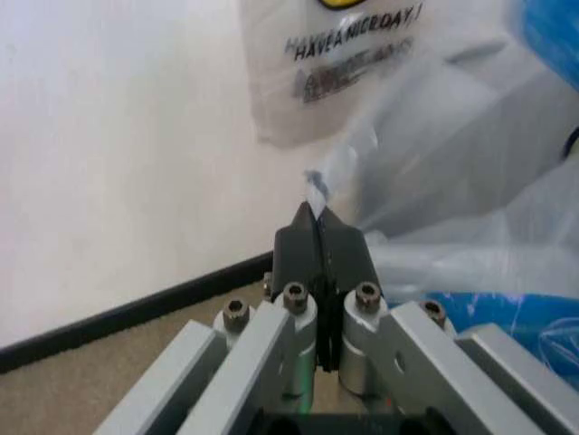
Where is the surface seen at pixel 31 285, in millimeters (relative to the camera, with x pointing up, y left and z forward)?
(-90, 470, 533)

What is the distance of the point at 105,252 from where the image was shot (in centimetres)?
53.4

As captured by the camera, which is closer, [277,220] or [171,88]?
[171,88]

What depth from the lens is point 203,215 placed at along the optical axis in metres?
0.54

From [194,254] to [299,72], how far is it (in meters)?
0.33

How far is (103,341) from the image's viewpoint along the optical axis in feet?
2.02

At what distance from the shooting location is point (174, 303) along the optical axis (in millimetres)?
619

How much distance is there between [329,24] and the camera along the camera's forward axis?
16.64 inches

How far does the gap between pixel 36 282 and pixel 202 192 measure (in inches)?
13.06

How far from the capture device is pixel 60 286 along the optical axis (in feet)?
1.80

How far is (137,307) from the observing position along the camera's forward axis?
606 millimetres

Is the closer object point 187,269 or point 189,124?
point 189,124

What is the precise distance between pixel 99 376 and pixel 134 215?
10.24 inches

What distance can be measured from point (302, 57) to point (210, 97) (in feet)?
0.48

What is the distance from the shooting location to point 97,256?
0.54 meters

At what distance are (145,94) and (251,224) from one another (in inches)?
9.75

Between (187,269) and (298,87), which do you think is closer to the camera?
(298,87)

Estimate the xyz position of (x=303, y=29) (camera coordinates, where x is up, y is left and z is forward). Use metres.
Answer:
(0.202, -0.022, 0.417)

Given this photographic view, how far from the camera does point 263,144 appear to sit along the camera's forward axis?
503mm

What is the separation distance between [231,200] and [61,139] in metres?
0.26

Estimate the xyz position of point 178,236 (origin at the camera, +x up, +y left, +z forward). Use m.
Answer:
(-0.025, 0.206, 0.553)
